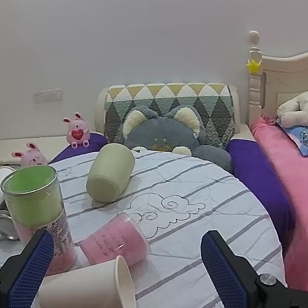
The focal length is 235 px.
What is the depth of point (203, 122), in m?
1.049
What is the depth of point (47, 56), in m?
1.315
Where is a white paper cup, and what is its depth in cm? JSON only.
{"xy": [89, 292], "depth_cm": 18.4}
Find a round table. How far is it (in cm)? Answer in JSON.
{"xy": [206, 224], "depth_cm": 33.0}
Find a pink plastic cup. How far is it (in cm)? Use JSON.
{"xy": [115, 241], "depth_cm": 25.6}
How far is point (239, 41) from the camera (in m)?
0.982
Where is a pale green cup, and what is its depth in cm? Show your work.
Position in the image: (110, 173)
Edge pixels: (91, 166), (129, 181)
Apparent size = √((129 - 91)² + (181 - 166)²) = 41 px
Actual size ≈ 7.4 cm
Distance from the camera = focal length × actual size / apparent size = 235 × 7.4 / 41 = 42.4 cm
